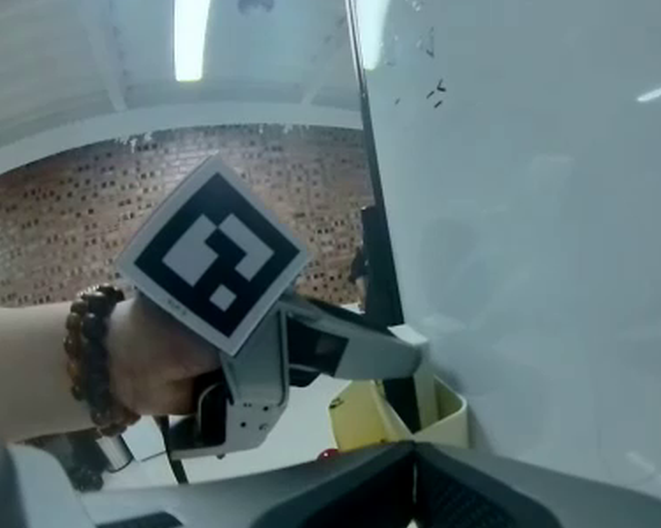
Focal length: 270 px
**Question:** Say which is more distant from the camera: pixel (215,291) or pixel (492,414).
**Answer:** pixel (492,414)

**Question:** pixel (499,138) further than 20 cm from cam
(Y/N)
**Answer:** N

**Question:** please estimate depth for pixel (609,462)
Give it in cm.
**Answer:** 5.2

**Question:** Nearer to camera: pixel (658,400), or pixel (598,379)?
**Answer:** pixel (658,400)

**Question:** Tell me if pixel (312,117) is nearer to the camera than 600 cm. (Y/N)
**Answer:** Y

